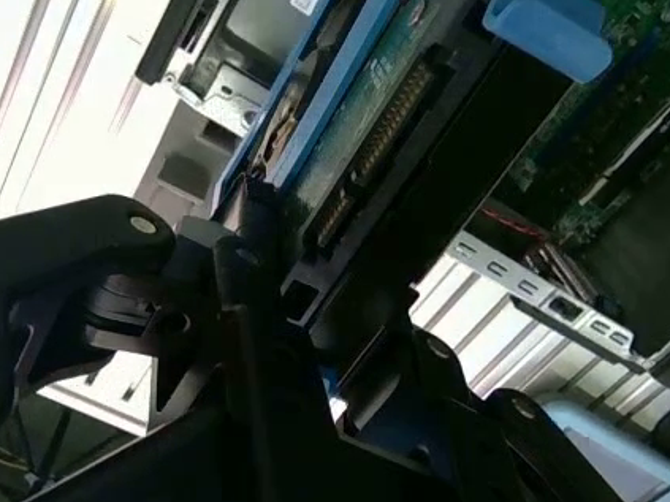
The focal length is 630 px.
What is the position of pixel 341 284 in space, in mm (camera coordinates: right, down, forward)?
(1, 7, 129)

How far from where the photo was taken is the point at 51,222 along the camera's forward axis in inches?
3.73

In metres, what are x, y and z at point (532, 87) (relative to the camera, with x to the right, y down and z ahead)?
(0.033, -0.027, 0.111)

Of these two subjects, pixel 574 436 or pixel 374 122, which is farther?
pixel 574 436

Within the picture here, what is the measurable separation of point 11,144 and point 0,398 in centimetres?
47.1

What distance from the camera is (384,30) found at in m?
0.141

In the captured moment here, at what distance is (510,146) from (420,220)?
0.021 metres

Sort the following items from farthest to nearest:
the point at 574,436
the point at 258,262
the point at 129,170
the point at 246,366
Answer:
1. the point at 574,436
2. the point at 129,170
3. the point at 258,262
4. the point at 246,366

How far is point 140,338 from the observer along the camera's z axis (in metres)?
0.105

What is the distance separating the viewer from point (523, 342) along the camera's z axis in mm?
598

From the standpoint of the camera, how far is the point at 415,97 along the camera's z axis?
114 millimetres

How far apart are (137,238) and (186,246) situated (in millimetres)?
16

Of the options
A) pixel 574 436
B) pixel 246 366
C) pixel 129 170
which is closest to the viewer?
pixel 246 366

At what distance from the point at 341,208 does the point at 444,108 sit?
27 millimetres

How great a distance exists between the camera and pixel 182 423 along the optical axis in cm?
7.8

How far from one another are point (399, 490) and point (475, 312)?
0.506 m

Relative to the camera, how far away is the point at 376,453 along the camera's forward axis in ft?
0.292

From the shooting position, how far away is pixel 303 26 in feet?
0.962

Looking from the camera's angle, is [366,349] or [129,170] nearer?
[366,349]

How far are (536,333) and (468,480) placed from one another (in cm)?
53.4

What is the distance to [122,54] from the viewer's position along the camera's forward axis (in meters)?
0.445

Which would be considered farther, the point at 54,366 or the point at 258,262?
the point at 258,262

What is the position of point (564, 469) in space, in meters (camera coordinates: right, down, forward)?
(0.039, 0.037, 0.109)
